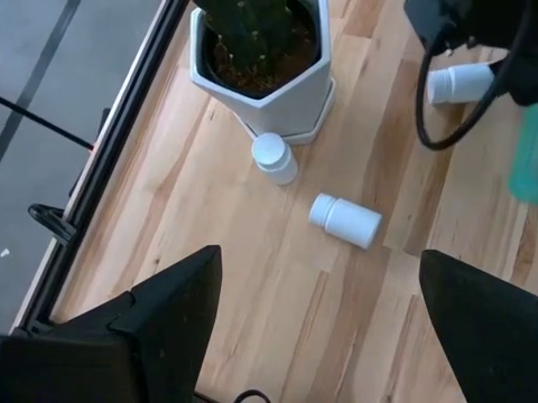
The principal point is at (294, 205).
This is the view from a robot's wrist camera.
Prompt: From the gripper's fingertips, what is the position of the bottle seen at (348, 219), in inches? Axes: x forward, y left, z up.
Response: (10.5, -1.8, 0.1)

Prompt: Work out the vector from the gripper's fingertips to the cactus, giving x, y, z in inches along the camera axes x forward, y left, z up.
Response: (6.7, 1.7, 6.3)

